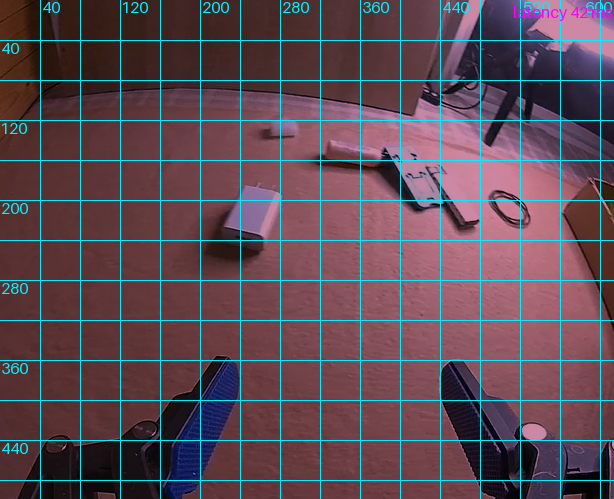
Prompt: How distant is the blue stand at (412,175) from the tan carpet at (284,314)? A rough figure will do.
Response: ~191 millimeters

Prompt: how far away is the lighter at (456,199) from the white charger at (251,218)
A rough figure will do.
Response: ~201 millimeters

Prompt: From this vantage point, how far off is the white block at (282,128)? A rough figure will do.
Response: ~348 millimeters

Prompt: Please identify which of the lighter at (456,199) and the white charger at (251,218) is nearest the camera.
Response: the white charger

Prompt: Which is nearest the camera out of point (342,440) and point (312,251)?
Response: point (342,440)

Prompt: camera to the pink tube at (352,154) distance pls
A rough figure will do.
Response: ~325 millimeters

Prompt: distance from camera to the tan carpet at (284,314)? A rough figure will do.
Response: ~236 millimeters

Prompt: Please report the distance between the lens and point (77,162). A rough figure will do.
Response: ~313 millimeters

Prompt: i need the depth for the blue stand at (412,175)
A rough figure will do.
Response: ~320 millimeters

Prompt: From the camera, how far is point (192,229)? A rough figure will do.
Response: ~272 millimeters

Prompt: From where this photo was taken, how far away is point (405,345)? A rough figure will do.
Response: ~229 millimeters

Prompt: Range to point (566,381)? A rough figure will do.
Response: ~215 millimeters

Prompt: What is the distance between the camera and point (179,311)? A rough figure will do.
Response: ~230 millimeters

